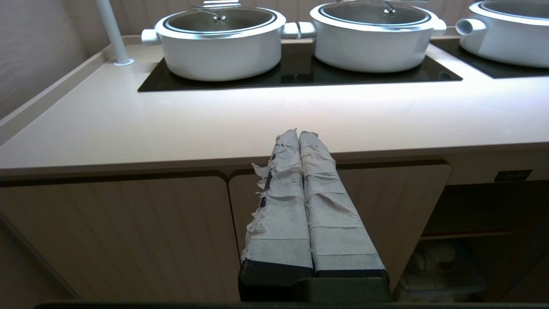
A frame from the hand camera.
Give me the direct distance from point (x=95, y=290) to point (x=265, y=77). Use cm.
About 67.4 centimetres.
the depth at point (x=133, y=34) in cm?
Maybe 99.8 centimetres.
how far away is point (x=272, y=59) from the camera in this shot
Use cm.
Close to 71.1 centimetres.
What distance is point (x=265, y=77) from the camera at in cm?
It's roughly 71.3 centimetres from the lens.
